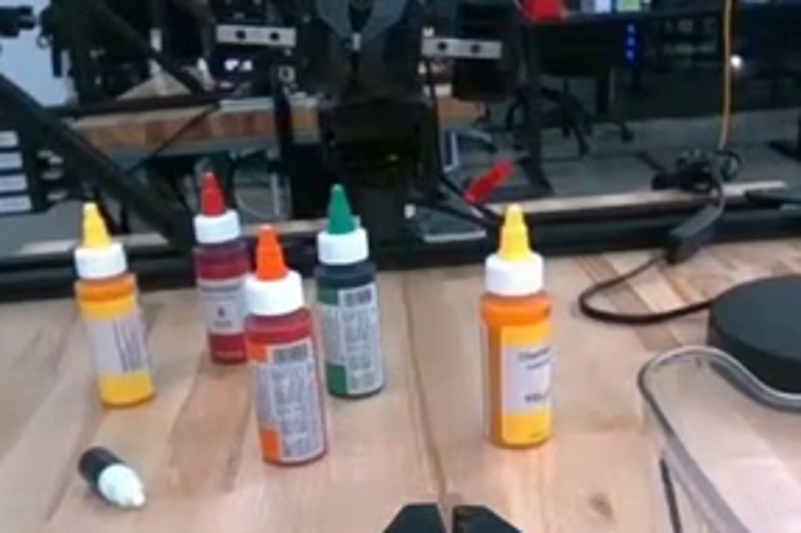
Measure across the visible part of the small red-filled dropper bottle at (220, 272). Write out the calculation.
True span ≈ 11.4 cm
Edge pixels: (220, 182), (220, 361)
Apparent span = 361 − 182 = 179 px
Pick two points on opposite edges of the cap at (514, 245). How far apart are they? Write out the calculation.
True span ≈ 4.3 cm
Edge pixels: (514, 205), (514, 294)
Apparent span = 294 − 205 = 89 px
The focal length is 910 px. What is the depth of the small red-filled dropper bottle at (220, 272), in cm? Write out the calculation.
Distance = focal length × true span / apparent span = 910 × 11.4 / 179 = 58.0 cm
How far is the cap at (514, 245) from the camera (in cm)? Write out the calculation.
Distance = focal length × true span / apparent span = 910 × 4.3 / 89 = 44.0 cm
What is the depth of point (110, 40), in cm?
189.1
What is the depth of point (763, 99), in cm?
474.2
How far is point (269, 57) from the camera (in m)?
0.547
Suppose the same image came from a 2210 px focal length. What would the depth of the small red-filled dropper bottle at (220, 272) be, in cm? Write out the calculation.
Distance = focal length × true span / apparent span = 2210 × 11.4 / 179 = 140.7 cm
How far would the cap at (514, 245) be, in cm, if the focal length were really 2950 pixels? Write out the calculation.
Distance = focal length × true span / apparent span = 2950 × 4.3 / 89 = 142.5 cm
